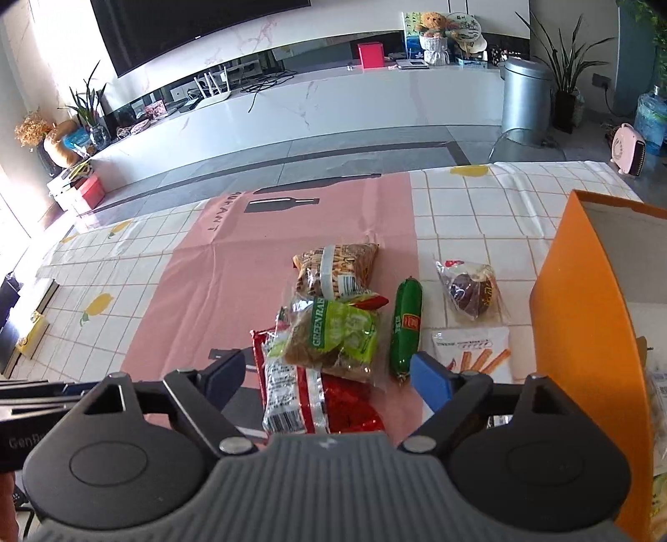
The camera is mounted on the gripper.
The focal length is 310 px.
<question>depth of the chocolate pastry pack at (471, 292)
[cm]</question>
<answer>22.8 centimetres</answer>
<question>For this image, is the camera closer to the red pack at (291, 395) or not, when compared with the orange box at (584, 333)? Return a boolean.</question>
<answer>False</answer>
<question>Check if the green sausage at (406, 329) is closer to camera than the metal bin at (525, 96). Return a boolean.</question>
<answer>True</answer>
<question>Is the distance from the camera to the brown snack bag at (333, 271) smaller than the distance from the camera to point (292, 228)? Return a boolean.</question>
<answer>True</answer>
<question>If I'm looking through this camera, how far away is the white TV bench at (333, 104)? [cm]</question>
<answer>137.9 centimetres</answer>
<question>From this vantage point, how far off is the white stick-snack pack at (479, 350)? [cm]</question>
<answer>21.8 centimetres</answer>
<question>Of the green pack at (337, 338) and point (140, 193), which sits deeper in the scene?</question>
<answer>Point (140, 193)</answer>
